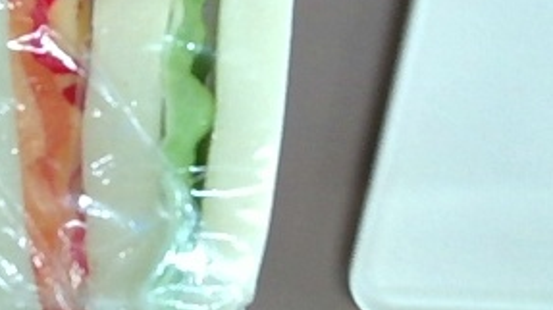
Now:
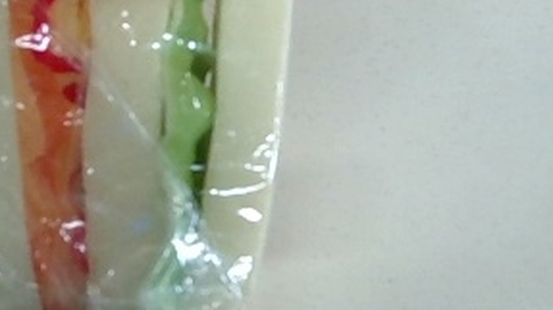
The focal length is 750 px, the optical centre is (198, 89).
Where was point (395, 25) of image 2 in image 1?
out of view
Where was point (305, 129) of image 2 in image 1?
[552, 109]
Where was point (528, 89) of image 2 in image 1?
out of view
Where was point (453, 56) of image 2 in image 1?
out of view
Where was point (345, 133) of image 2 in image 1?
out of view
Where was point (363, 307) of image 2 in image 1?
out of view
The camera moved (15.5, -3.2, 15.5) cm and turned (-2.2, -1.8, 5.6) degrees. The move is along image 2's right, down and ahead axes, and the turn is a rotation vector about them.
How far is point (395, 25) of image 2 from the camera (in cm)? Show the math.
Match in image 1: out of view, so can't triangulate
Estimated depth: about 19.2 cm
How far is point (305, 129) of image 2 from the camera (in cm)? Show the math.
Match in image 1: (552, 109)
Lens distortion: small
Corrected for the turn = (552, 109) rotated by (2.2, 1.8, -5.6) degrees = (580, 44)
Disparity in x = 580 - 305 = 275 px
Pixels from centre = 580 - 198 = 382 px
Depth = (focal length * move right - pixels from centre * move ahead) / disparity = (750 * 15.5 - 382 * 15.5) / 275 = (11625 - 5921) / 275 = 5704 / 275 = 20.7 cm
